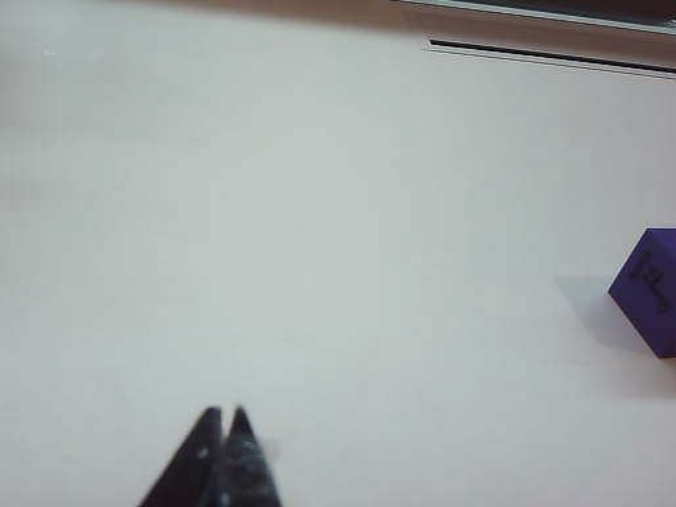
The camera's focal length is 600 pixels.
Along the approach axis only, how far from the fingertips to the purple block (inches)? A rough figure will do.
8 inches.
The purple block sideways from the fingers: how far (inches)? A rough figure will do.
Right by 8 inches.
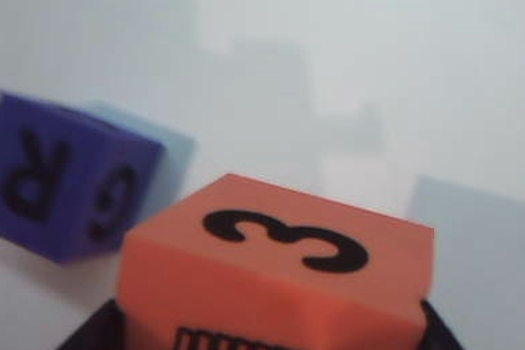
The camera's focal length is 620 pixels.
Along the approach axis only, how far from the fingertips to the purple block (inches)? A rough figure will do.
4 inches.
The purple block sideways from the fingers: how far (inches)? A rough figure will do.
Left by 4 inches.
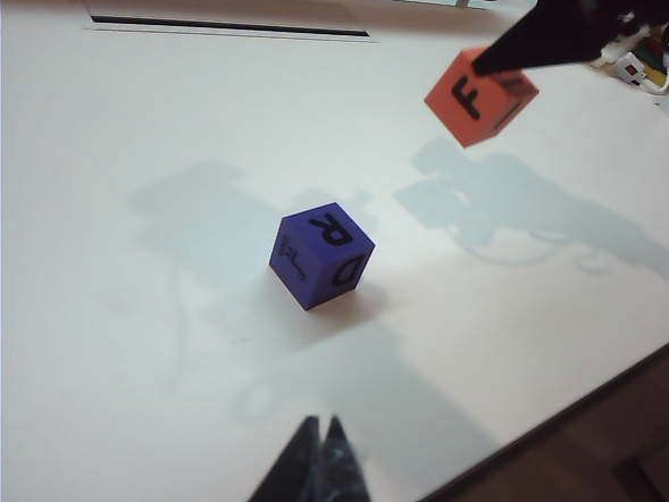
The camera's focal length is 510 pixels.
Along the approach axis only, how far from the fingertips to the orange block at (481, 94) (inches)? A rough figure will do.
12 inches.
The orange block at (481, 94) sideways from the fingers: how far (inches)? A rough figure will do.
Right by 3 inches.
